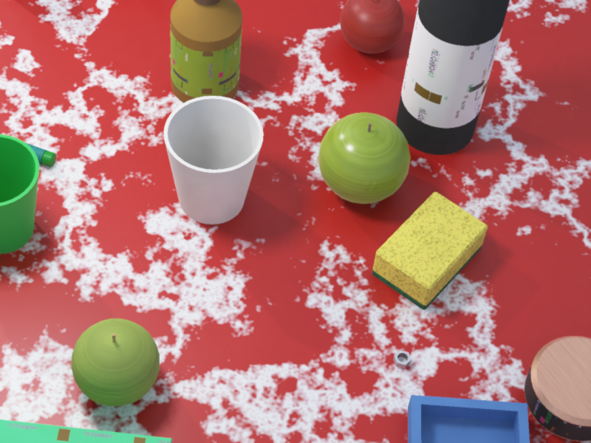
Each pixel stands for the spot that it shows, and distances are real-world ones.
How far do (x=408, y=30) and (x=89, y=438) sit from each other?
57.5cm

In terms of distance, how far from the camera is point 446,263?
1.199 meters

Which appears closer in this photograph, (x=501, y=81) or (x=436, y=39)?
(x=436, y=39)

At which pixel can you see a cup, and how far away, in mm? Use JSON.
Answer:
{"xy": [213, 147], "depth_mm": 1258}

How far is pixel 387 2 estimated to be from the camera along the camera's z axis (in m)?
1.349

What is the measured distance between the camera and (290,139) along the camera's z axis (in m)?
1.315

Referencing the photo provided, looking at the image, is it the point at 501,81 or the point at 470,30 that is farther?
the point at 501,81

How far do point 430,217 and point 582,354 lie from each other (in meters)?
0.180

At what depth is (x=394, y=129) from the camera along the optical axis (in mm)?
1239

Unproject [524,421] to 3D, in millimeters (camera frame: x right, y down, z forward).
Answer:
(186, 163, 1129)

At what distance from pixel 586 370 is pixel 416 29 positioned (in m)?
0.331

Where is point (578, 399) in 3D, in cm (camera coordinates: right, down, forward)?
(23.0, 14.5, 112.9)

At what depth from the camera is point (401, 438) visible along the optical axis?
1136mm

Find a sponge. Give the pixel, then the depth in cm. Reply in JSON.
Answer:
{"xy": [429, 250], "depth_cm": 120.6}

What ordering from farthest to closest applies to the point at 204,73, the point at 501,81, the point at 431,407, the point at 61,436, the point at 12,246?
the point at 501,81
the point at 204,73
the point at 12,246
the point at 431,407
the point at 61,436

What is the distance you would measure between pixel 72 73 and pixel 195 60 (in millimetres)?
142

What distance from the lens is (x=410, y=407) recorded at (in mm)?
1135

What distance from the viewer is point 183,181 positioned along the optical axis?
119.9 centimetres

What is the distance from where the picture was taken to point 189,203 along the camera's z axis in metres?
1.228
